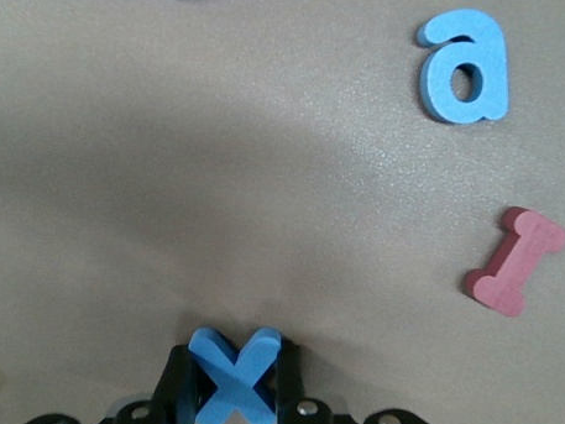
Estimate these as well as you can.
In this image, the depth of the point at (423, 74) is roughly 5.6 inches.
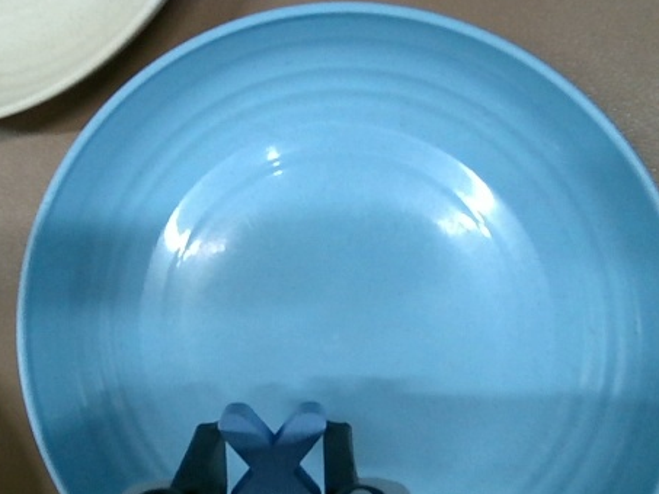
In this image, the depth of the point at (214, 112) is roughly 7.1 inches.
